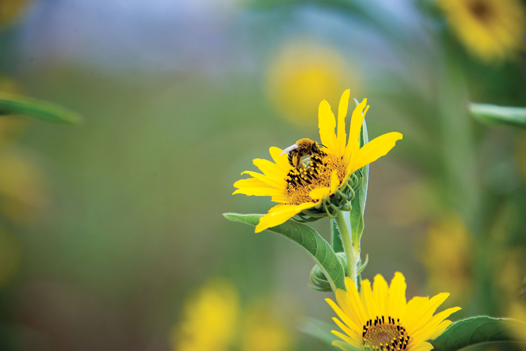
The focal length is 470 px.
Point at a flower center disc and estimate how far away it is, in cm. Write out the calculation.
Location: (312, 177)
Edge pixels: (286, 195), (340, 158)
Size in pixels = √((340 - 286)² + (195 - 158)²) = 65 px
Real size ≈ 2.5 cm
Distance from the camera = focal length · real size / size in pixels = 470 · 2.5 / 65 = 18.1 cm
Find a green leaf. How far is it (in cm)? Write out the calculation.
Location: (360, 195)
Edge pixels: (355, 241), (364, 118)
Size in pixels = √((364 - 355)² + (241 - 118)²) = 123 px
Real size ≈ 4.5 cm
Distance from the camera = focal length · real size / size in pixels = 470 · 4.5 / 123 = 17.2 cm
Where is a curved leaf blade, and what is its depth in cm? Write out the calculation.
Location: (306, 245)
Edge pixels: (224, 213), (344, 273)
Size in pixels = √((344 - 224)² + (273 - 213)²) = 134 px
Real size ≈ 4.6 cm
Distance from the camera = focal length · real size / size in pixels = 470 · 4.6 / 134 = 16.1 cm
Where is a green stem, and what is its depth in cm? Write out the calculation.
Location: (347, 247)
Edge pixels: (339, 211), (357, 288)
Size in pixels = √((357 - 339)² + (288 - 211)²) = 79 px
Real size ≈ 2.8 cm
Distance from the camera = focal length · real size / size in pixels = 470 · 2.8 / 79 = 16.7 cm
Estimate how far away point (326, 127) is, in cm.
17.3
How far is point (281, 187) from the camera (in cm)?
17.6
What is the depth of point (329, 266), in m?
0.158
